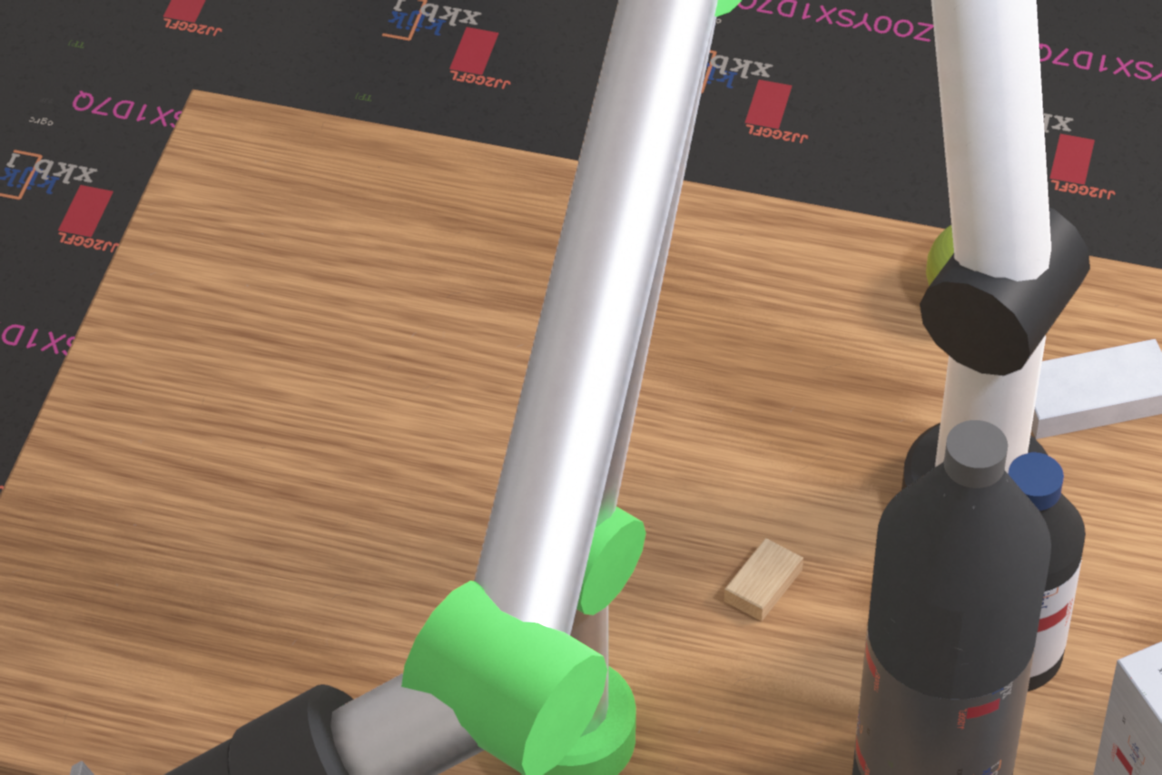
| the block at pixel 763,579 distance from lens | 1.91 m |
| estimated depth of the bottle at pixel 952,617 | 1.63 m |
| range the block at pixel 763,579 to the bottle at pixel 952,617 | 0.29 m |
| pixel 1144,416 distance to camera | 2.00 m |
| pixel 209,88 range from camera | 3.32 m |
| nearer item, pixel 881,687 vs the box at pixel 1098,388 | pixel 881,687 |
